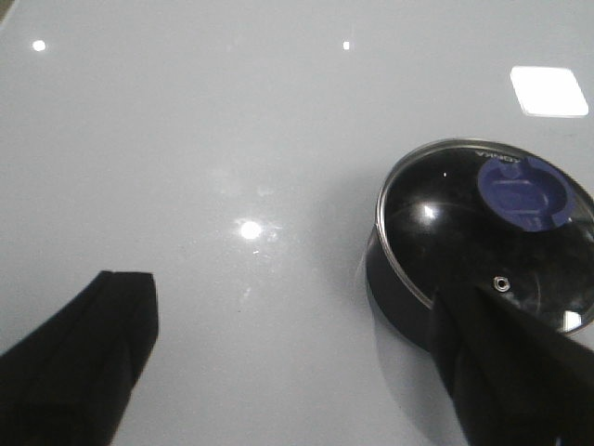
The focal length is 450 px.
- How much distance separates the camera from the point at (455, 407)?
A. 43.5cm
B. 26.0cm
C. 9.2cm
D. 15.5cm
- C
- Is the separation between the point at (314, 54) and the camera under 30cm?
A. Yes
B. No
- B
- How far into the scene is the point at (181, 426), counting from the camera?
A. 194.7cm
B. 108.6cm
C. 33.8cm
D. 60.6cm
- C
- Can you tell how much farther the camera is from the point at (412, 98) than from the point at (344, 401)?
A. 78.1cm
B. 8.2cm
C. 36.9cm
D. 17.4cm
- D
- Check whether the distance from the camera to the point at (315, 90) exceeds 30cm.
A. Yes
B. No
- A
